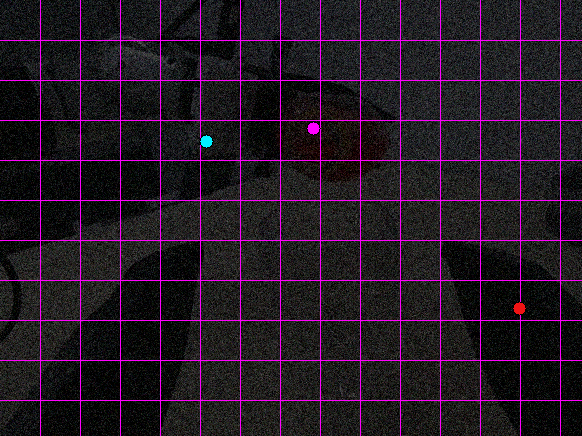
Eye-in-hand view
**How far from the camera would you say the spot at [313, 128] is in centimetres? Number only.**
18.7

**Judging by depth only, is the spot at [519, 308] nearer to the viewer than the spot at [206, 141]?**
yes

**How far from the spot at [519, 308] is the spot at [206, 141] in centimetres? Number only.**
18.4

